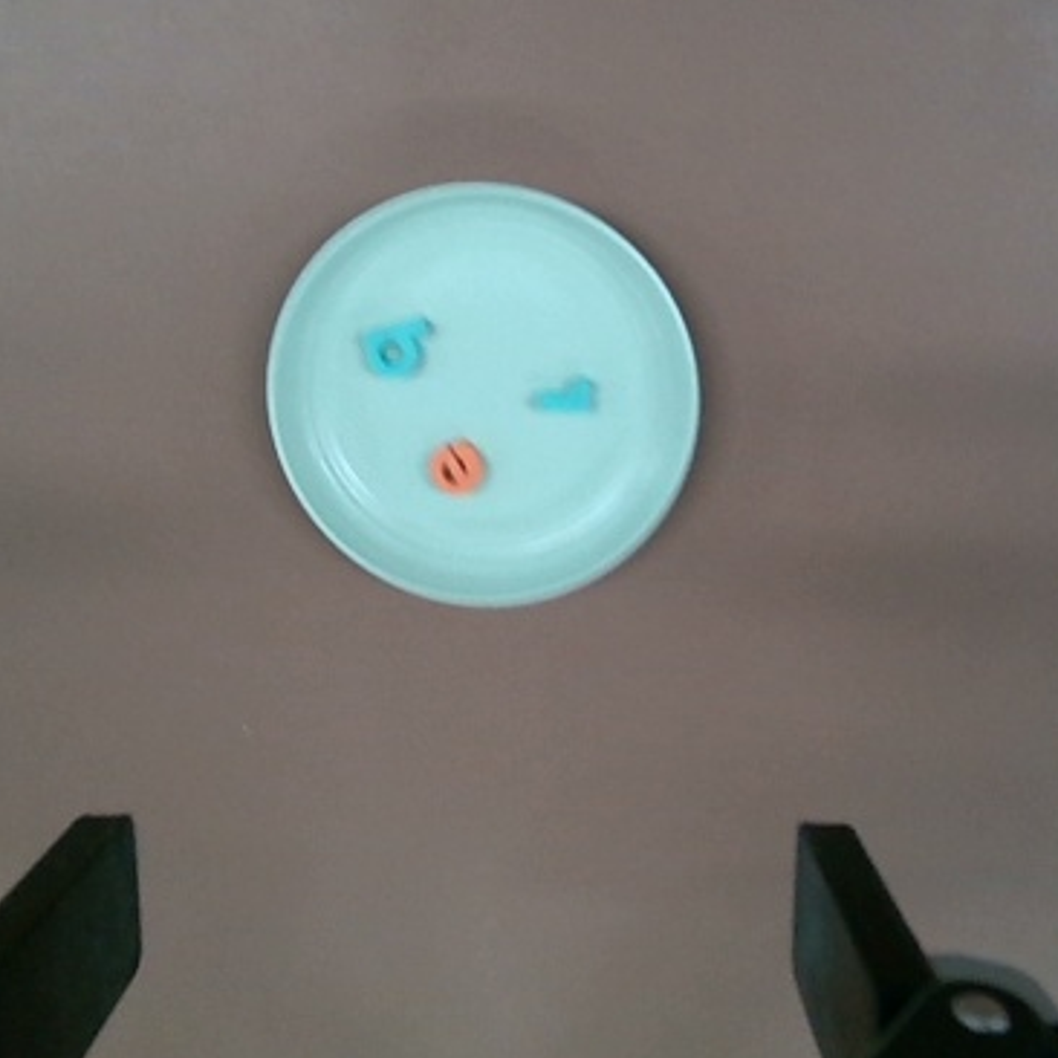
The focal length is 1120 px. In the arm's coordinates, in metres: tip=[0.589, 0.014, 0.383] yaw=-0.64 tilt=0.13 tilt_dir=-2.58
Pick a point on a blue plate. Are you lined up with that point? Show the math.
Blue plate: pixel (481, 365)
Spot straight below the gripper: (556, 382)
Error right in the image ~ -0.036 m
Error up in the image ~ 0.008 m
Image right, in the arm's axes = (cos(yaw), sin(yaw)) = (cos(-0.64), sin(-0.64)) = (0.802, -0.597)
Image up, in the arm's axes = (-sin(yaw), cos(yaw)) = (0.597, 0.802)
Move = error right * image right + error up * image up = -0.036 * (0.802, -0.597) + 0.008 * (0.597, 0.802) = (-0.024, 0.028) m
New position = tip + move = (0.589, 0.014) + (-0.024, 0.028) = (0.565, 0.042) m
Length of the move = sqrt((-0.024)**2 + 0.028**2) = 0.037 m
Lined up (within 0.02 m)? 0.037 >= 0.02, so no
